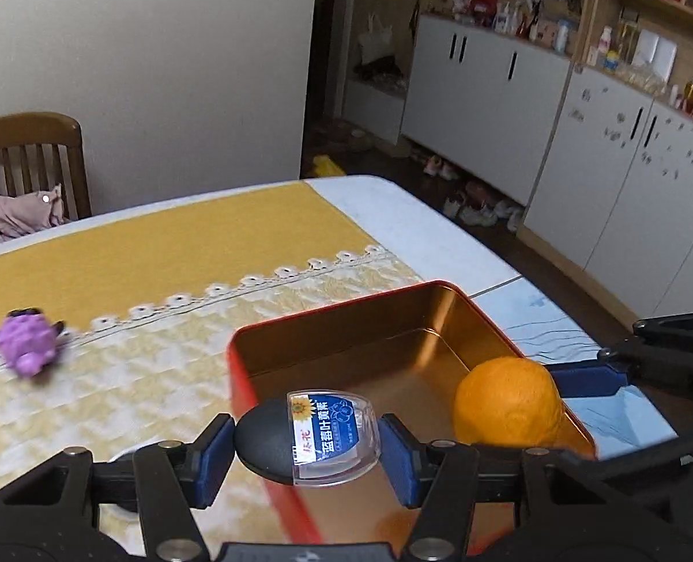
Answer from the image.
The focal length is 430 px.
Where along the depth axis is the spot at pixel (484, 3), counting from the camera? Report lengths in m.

2.091

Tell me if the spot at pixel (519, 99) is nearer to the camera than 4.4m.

Yes

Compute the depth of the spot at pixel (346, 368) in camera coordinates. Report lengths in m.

0.322

